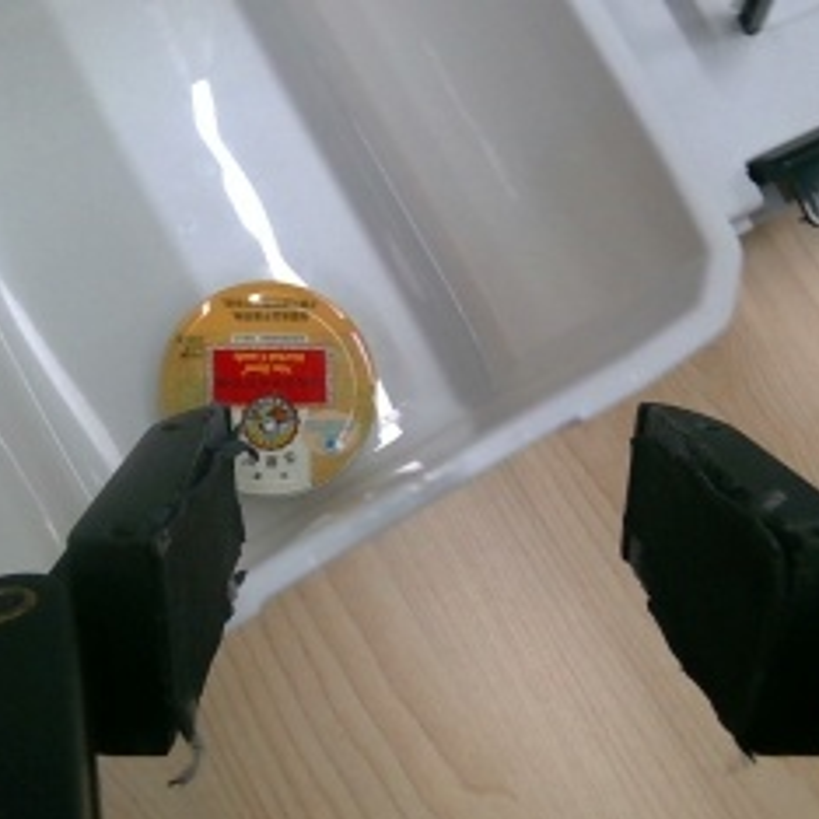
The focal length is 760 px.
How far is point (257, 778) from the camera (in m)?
0.25
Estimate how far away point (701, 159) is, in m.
0.28
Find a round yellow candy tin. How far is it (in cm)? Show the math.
Pixel: (267, 355)
Endpoints: (200, 308), (351, 459)
Apparent size = √((351 − 200)² + (459 − 308)²) = 214 px
Physical size ≈ 6.7 cm
Depth = focal length × physical size / apparent size = 760 × 6.7 / 214 = 23.8 cm
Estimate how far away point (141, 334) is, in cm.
26.5
